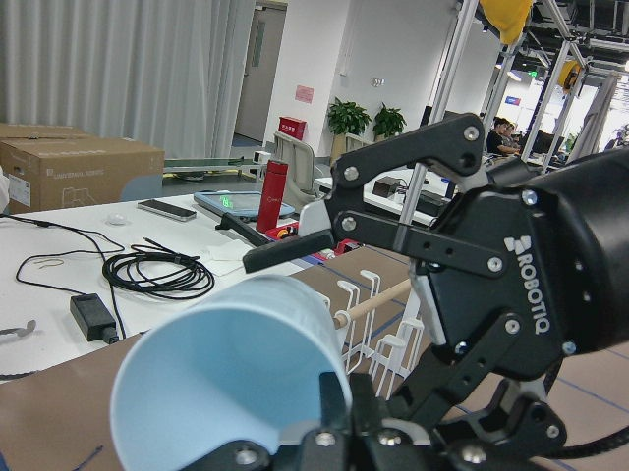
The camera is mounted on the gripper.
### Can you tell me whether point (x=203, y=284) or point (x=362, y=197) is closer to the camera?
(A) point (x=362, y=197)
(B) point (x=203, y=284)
A

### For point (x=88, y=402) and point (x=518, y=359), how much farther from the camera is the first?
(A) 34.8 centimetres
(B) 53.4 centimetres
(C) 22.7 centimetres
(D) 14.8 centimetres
A

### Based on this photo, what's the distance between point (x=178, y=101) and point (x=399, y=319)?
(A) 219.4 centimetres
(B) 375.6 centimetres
B

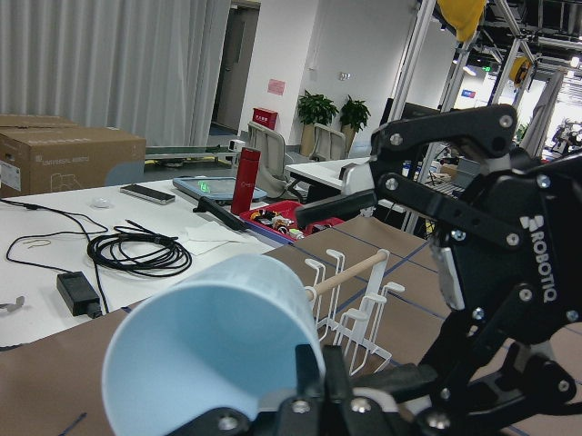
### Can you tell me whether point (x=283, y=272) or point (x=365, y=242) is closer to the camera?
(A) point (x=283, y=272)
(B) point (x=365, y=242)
A

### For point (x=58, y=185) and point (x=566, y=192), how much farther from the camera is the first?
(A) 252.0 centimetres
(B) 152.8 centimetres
A

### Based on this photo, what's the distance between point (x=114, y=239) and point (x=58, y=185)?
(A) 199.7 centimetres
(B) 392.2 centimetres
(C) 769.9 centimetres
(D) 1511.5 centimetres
A

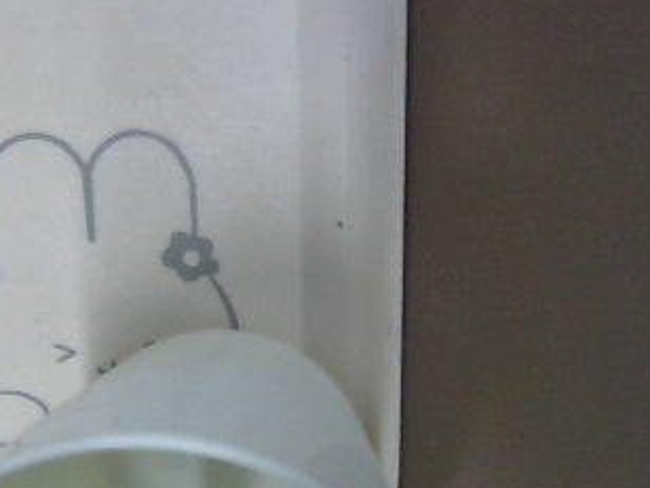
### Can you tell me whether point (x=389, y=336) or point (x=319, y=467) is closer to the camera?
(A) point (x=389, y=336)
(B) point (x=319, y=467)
B

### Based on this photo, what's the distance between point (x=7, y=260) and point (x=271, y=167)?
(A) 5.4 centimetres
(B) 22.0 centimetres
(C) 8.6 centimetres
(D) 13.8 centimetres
A

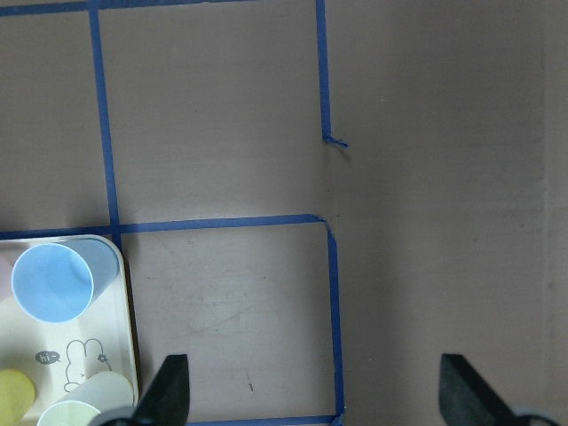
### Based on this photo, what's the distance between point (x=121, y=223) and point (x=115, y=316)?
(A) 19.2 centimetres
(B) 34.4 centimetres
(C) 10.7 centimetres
C

